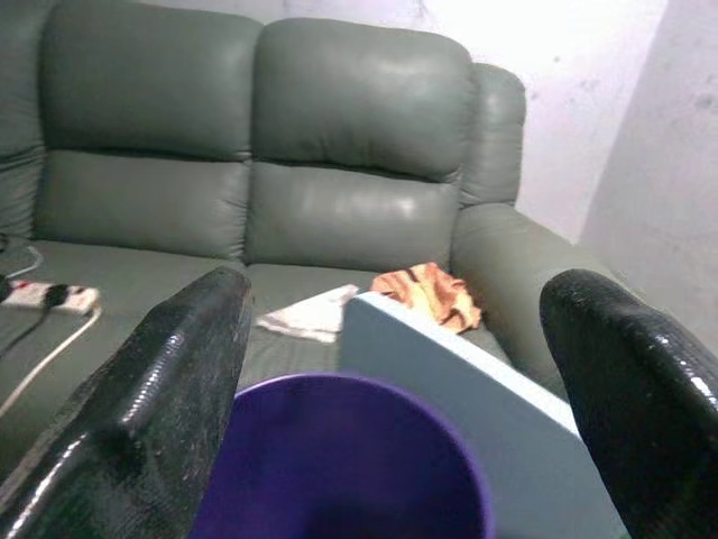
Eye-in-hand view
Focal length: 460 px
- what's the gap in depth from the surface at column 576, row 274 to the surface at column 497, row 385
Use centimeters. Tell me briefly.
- Looks like 36.7cm.
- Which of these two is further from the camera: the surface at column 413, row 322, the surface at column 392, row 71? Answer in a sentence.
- I'd go with the surface at column 392, row 71.
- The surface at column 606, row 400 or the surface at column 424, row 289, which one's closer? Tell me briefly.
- Should be the surface at column 606, row 400.
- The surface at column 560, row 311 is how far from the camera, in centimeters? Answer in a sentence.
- That's 9.2cm.
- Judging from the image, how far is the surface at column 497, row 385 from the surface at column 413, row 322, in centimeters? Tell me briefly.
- Best guess: 12.3cm.
